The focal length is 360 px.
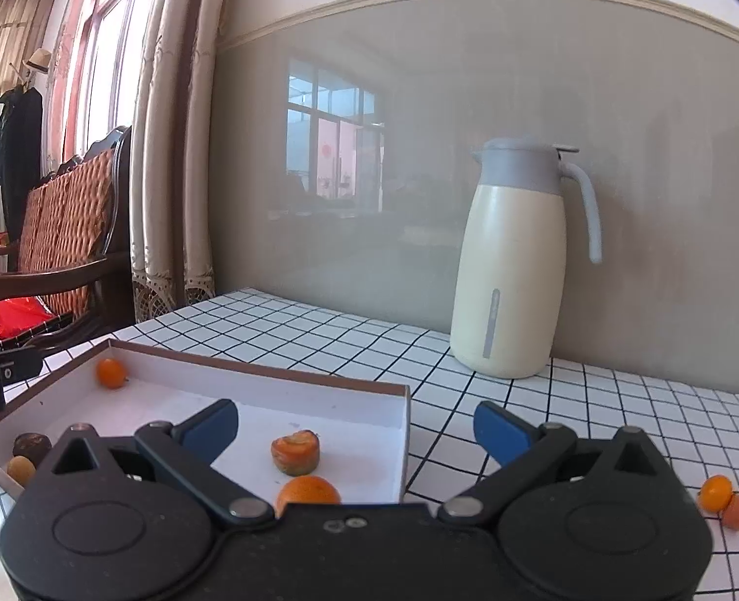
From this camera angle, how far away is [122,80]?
103.2 centimetres

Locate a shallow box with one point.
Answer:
(406, 425)

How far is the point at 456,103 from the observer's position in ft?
1.510

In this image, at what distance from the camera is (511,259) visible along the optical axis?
369 mm

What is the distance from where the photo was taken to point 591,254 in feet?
1.151

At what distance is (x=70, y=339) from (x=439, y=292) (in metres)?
0.808

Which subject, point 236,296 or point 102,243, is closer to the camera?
point 236,296

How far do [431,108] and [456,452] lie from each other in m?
0.453

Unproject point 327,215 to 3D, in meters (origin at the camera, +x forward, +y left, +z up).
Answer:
(0.601, 0.070, 0.143)

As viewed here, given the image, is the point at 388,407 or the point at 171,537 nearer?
the point at 171,537

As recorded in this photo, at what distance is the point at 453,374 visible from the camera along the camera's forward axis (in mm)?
412

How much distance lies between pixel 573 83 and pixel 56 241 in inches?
58.03

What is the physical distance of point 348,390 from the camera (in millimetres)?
301

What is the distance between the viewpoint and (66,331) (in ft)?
2.092

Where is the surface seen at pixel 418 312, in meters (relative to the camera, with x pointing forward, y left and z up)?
(0.559, -0.075, -0.018)

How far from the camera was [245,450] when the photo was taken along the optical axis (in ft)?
0.859

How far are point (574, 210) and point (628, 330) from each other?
18.2 cm

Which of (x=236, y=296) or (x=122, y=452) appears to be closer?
(x=122, y=452)
